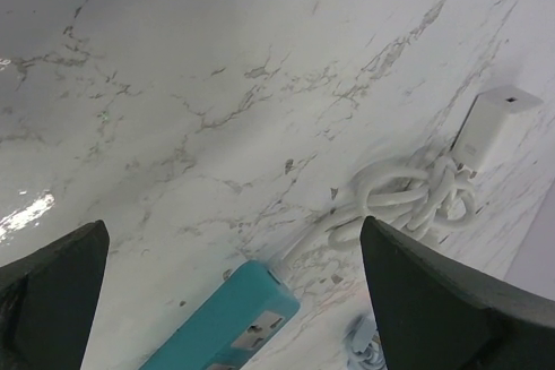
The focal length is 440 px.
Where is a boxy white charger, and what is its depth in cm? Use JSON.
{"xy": [503, 111], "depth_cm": 32.8}
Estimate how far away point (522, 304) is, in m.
0.077
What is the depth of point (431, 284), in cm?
9.4
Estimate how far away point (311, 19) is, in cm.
20.2
